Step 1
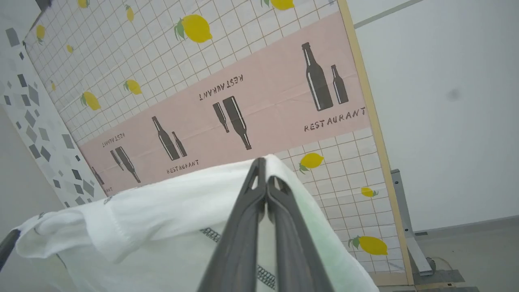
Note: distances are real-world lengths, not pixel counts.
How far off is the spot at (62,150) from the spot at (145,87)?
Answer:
About 0.651 m.
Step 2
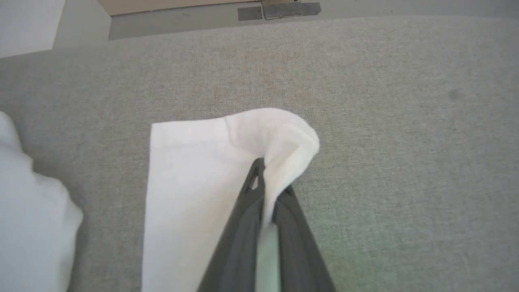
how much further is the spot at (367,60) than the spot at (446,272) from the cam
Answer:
Just about 0.049 m.
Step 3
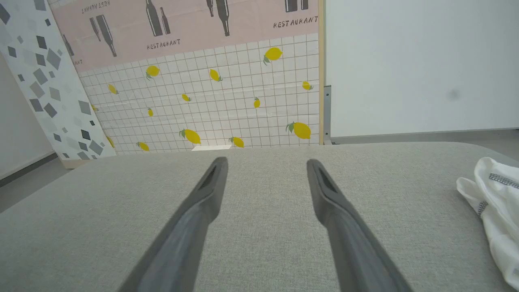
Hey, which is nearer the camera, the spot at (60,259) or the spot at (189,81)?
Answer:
The spot at (60,259) is closer.
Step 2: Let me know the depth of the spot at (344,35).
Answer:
0.161 m, roughly.
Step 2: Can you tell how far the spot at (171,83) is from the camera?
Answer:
Estimated at 0.147 m.
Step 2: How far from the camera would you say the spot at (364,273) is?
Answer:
The camera is 0.104 m from the spot at (364,273).
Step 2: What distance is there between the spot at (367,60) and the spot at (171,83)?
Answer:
It's about 0.149 m.
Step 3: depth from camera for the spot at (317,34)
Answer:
Roughly 0.792 m.
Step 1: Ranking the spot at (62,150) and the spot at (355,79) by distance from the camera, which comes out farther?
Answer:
The spot at (62,150).
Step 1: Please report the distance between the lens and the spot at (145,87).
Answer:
It's about 0.704 m away.
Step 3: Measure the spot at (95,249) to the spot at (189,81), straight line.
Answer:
~0.851 m
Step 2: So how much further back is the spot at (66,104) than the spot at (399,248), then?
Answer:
The gap is 0.033 m.
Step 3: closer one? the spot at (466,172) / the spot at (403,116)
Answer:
The spot at (466,172) is in front.
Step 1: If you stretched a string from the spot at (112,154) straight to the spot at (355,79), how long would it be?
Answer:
About 0.977 m apart.
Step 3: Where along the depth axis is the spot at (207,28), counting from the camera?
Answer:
It's roughly 0.855 m from the lens.
